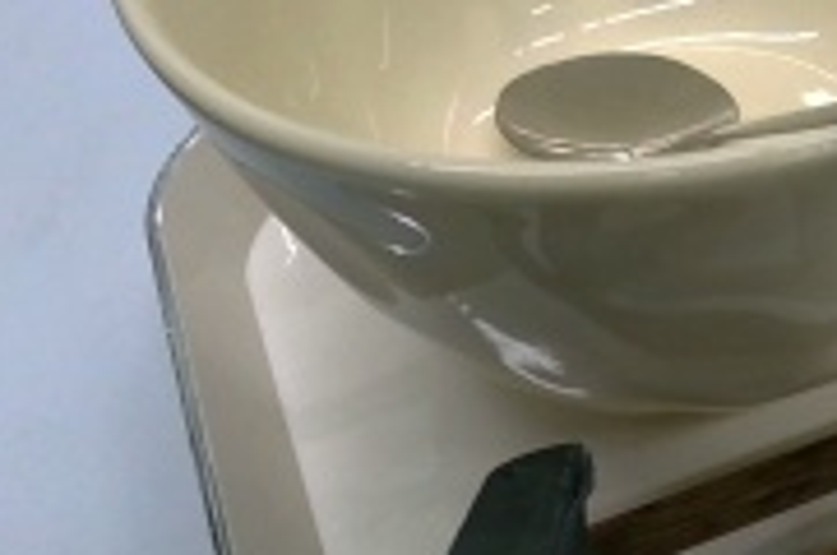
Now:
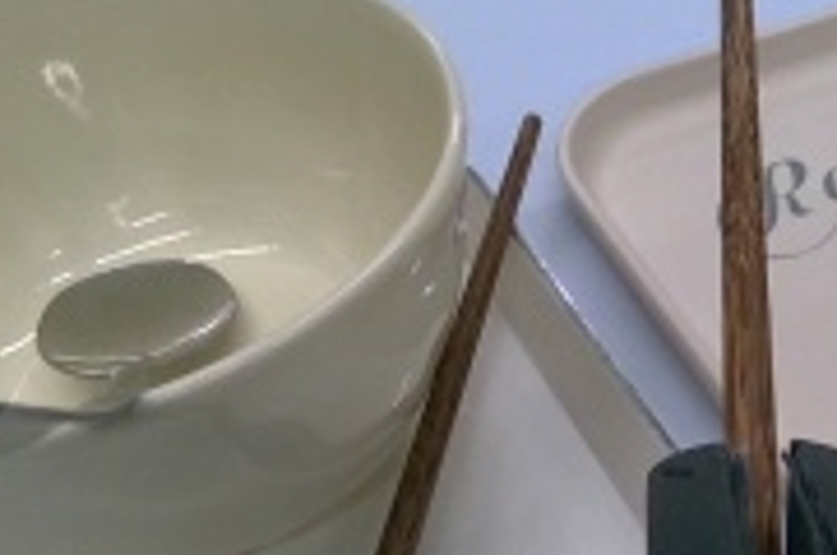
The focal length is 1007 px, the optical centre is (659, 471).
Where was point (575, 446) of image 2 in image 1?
out of view
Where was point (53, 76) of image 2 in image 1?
out of view
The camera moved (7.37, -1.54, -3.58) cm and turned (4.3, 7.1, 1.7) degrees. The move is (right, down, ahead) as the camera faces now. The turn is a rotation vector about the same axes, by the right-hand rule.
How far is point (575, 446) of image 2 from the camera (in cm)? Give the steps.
In image 1: out of view, so can't triangulate
Depth by eye ≈ 19.9 cm
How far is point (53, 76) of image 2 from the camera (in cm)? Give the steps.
In image 1: out of view, so can't triangulate
Depth by eye ≈ 18.9 cm
